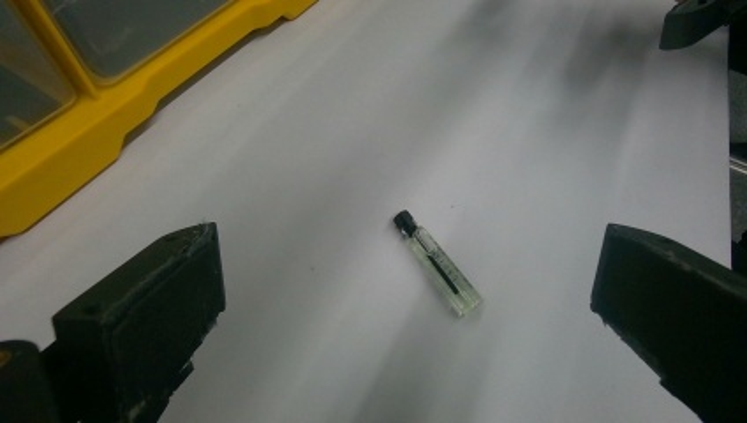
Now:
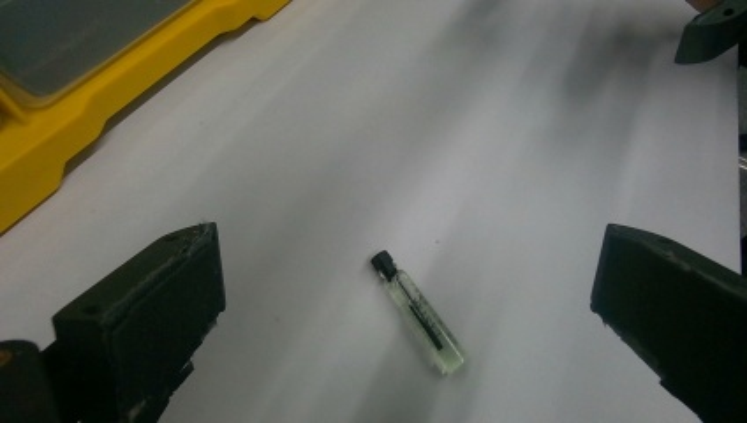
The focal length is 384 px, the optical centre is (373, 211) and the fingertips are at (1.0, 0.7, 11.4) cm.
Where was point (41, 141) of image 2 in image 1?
[108, 113]
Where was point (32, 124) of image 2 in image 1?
[101, 99]
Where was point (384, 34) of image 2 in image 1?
[399, 32]
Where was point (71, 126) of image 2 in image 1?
[132, 102]
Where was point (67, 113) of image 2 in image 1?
[130, 91]
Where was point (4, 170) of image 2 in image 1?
[79, 136]
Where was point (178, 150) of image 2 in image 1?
[221, 127]
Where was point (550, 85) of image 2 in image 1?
[551, 77]
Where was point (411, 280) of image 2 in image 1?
[429, 235]
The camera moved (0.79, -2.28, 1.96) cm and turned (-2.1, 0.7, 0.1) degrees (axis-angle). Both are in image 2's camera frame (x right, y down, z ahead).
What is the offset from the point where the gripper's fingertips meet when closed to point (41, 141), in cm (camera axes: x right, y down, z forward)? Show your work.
In image 1: (108, 113)
Lens distortion: small
Without the rotation = (108, 113) rotated by (2.1, -0.7, -0.1) degrees = (98, 97)
Disparity in x = 98 - 41 = 57 px
Pixels from centre = 98 - 373 = -275 px
Depth = (focal length * move right - pixels from centre * move ahead) / disparity = (384 * 0.79 - (-275) * 1.96) / 57 = (303.36 - (-539)) / 57 = 842.36 / 57 = 14.8 cm
Right of the camera: about -13.0 cm
Down from the camera: about -2.7 cm
Offset = (right, down, depth) - fingertips = (-13.0, -2.7, 14.8) - (1.0, 0.7, 11.4) = (-14.0, -3.4, 3.4) cm
Between the fingers? no
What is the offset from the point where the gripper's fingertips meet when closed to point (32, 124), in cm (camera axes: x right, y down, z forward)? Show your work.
In image 1: (101, 99)
Lens distortion: small
Without the rotation = (101, 99) rotated by (2.1, -0.7, -0.1) degrees = (90, 83)
Disparity in x = 90 - 32 = 58 px
Pixels from centre = 90 - 373 = -283 px
Depth = (focal length * move right - pixels from centre * move ahead) / disparity = (384 * 0.79 - (-283) * 1.96) / 58 = (303.36 - (-554.68)) / 58 = 858.04 / 58 = 14.8 cm
Right of the camera: about -13.3 cm
Down from the camera: about -3.4 cm
Offset = (right, down, depth) - fingertips = (-13.3, -3.4, 14.8) - (1.0, 0.7, 11.4) = (-14.3, -4.1, 3.4) cm
Between the fingers? no
